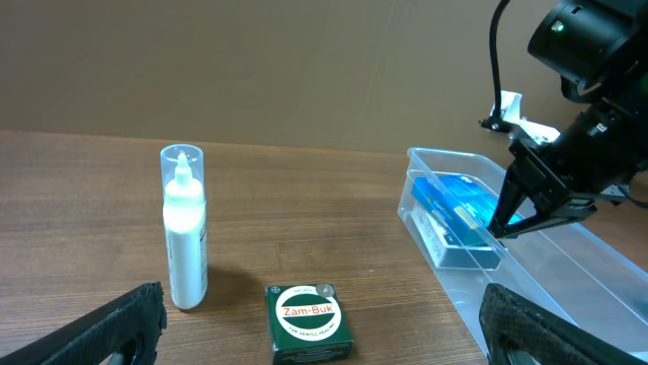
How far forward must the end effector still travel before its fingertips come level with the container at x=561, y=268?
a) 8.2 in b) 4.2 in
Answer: a)
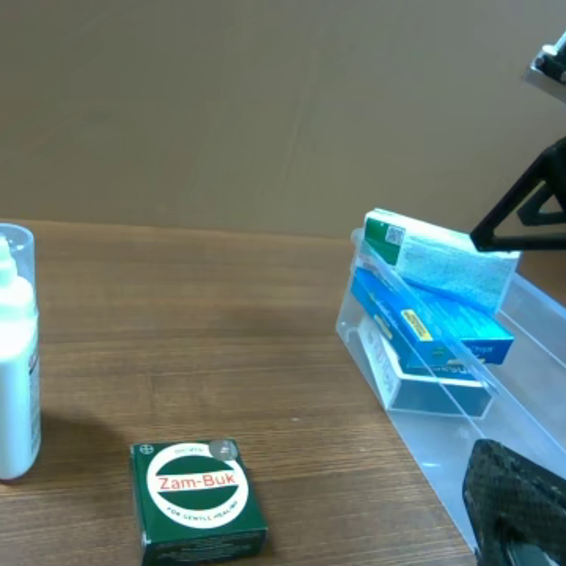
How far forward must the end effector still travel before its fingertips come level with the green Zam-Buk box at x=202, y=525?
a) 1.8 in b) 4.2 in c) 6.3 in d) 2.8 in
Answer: b)
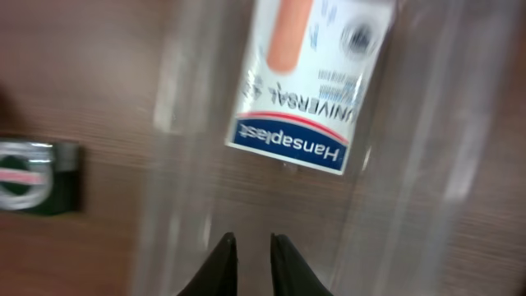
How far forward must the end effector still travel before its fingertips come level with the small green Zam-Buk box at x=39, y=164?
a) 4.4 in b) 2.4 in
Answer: a)
